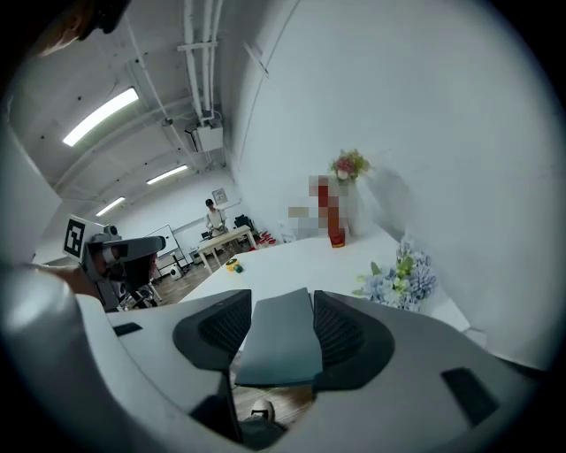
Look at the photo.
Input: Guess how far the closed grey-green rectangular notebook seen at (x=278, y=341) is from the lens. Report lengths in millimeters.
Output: 212 mm.
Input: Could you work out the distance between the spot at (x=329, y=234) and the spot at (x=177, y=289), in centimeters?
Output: 382.1 cm.
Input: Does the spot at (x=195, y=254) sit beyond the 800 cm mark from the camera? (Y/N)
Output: N.
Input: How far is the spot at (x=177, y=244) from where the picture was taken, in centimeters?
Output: 407.1 cm.
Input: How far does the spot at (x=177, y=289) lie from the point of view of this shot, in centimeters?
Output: 262.7 cm.
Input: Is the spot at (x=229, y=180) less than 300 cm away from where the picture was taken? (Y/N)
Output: N.
